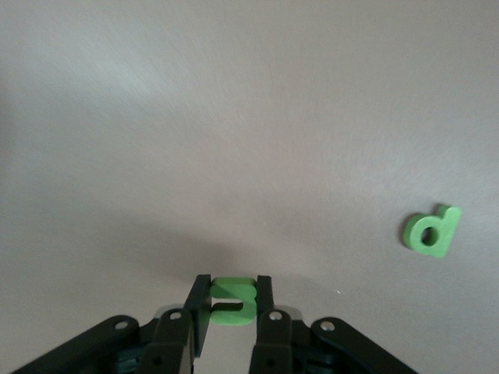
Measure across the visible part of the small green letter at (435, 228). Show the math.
Real size ≈ 2.6 cm
Edges: (410, 219), (453, 235)
Size in the image = √((453 - 410)² + (235 - 219)²) = 46 px
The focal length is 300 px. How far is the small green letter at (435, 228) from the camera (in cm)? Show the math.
Distance = focal length × real size / size in the image = 300 × 2.6 / 46 = 17.0 cm
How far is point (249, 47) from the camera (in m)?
0.18
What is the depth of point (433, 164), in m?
0.18
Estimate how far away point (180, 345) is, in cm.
9.3
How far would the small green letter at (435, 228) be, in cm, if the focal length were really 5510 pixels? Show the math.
Distance = focal length × real size / size in the image = 5510 × 2.6 / 46 = 311.4 cm
